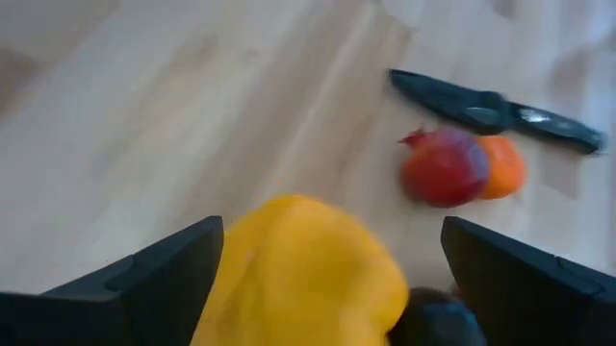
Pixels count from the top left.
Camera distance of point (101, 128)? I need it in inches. ~6.4 inches
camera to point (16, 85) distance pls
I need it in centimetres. ~15.8 centimetres
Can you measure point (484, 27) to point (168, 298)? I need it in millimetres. ~325 millimetres
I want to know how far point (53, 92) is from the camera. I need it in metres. ~0.162 metres
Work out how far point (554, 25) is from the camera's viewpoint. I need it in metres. ~0.311 metres
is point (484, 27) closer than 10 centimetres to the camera no
